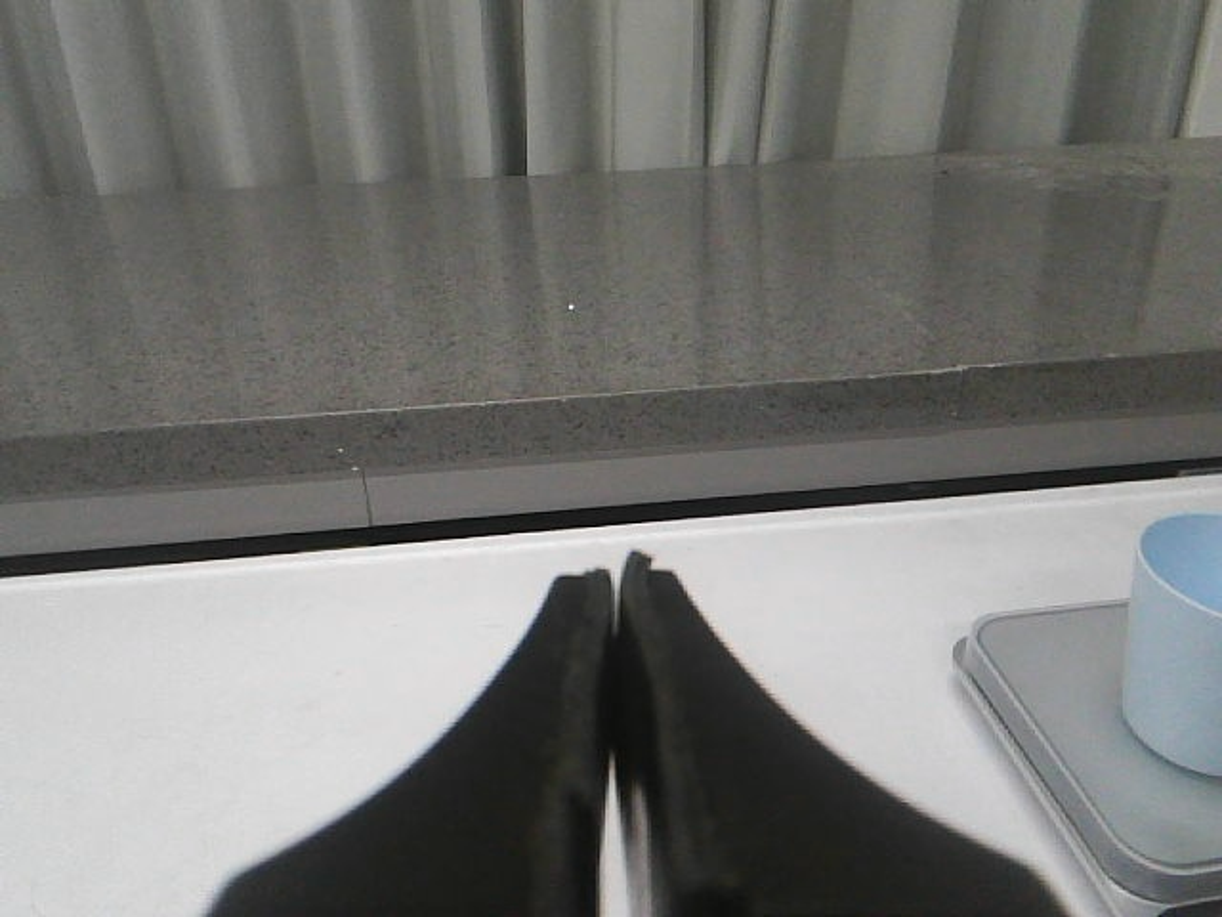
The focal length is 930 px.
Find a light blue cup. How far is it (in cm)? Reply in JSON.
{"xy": [1173, 654], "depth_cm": 34.9}
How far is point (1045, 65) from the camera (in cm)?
114.2
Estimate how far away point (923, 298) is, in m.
0.683
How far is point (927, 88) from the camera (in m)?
1.131
